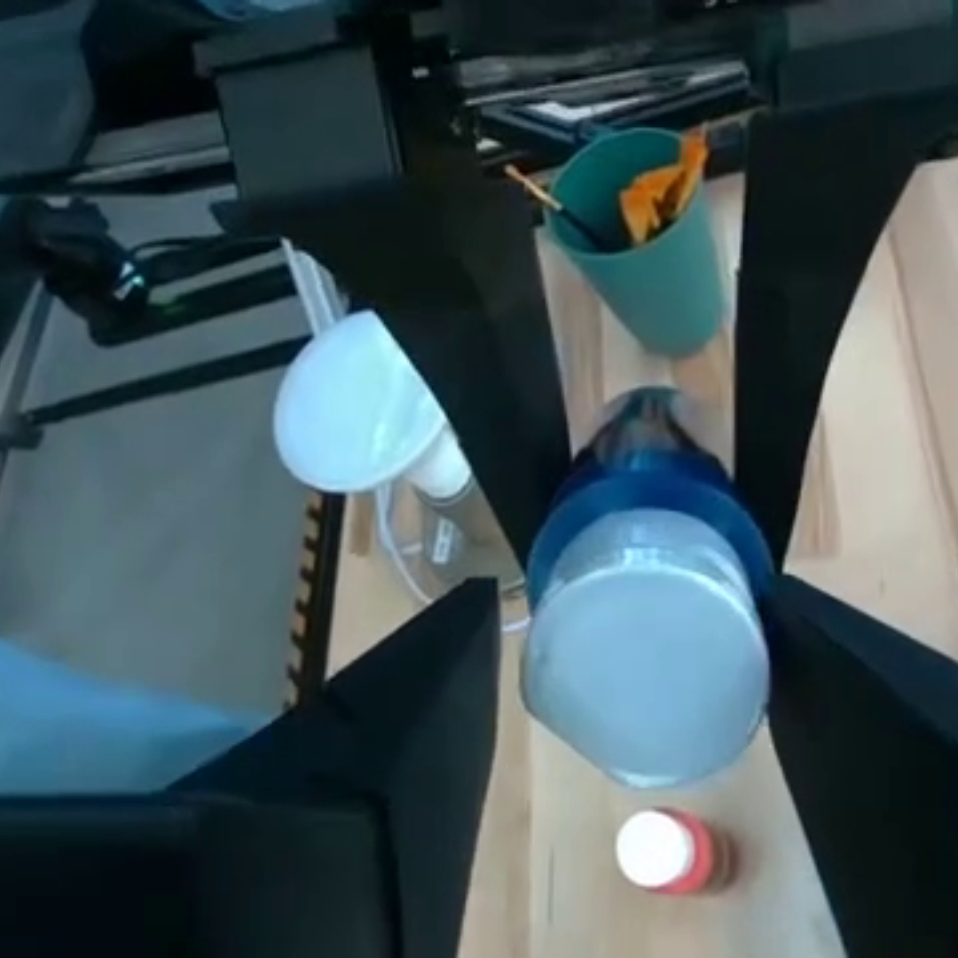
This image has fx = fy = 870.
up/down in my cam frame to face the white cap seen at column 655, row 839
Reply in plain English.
In image space, the end effector points at the white cap seen at column 655, row 839 after moving down.
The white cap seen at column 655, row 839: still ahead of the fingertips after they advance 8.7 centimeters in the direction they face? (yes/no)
yes
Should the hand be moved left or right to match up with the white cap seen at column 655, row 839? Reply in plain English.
To center on the white cap seen at column 655, row 839, the arm must translate right.
